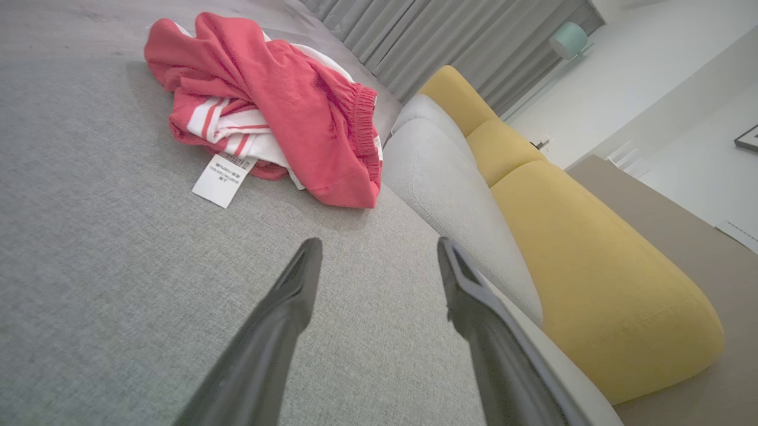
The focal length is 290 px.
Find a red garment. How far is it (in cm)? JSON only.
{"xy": [222, 64], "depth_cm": 22.0}
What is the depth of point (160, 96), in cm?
24.3
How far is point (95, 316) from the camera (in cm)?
12.8
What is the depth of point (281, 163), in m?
0.25
